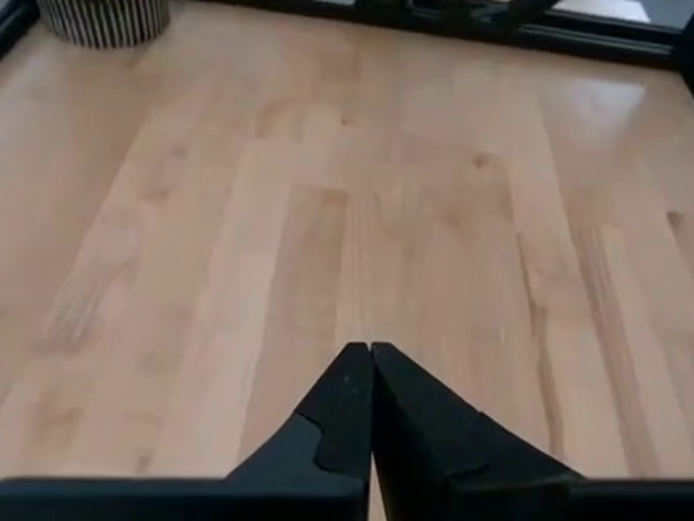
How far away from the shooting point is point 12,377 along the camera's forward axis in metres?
0.312

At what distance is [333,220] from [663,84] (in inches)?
18.14

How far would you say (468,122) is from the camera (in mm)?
540

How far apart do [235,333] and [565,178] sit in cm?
33.4

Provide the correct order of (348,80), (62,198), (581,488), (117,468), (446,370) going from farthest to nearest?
(348,80)
(62,198)
(446,370)
(117,468)
(581,488)

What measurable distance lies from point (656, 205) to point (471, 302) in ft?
0.739

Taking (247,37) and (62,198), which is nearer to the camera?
(62,198)

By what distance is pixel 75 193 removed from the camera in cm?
41.3

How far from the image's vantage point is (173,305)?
0.360 meters

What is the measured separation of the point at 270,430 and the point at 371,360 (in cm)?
23.9

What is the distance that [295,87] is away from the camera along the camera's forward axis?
54.2 cm

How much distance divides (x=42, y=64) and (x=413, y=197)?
0.382m

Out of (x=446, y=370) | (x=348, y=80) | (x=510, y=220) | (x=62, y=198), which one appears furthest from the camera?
(x=348, y=80)

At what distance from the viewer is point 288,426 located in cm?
6.9

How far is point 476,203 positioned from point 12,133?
399 mm

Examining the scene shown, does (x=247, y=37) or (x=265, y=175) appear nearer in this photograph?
(x=265, y=175)

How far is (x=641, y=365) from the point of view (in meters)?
0.380

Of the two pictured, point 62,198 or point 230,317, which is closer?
point 230,317

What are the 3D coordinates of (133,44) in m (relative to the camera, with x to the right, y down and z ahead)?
(-0.221, -0.224, 0.553)

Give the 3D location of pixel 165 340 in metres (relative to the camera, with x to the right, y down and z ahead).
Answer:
(-0.118, 0.052, 0.343)

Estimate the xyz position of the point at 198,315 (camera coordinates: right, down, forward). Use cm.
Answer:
(-10.0, 3.7, 35.8)

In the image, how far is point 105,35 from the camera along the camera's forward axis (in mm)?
532

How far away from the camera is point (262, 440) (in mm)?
310
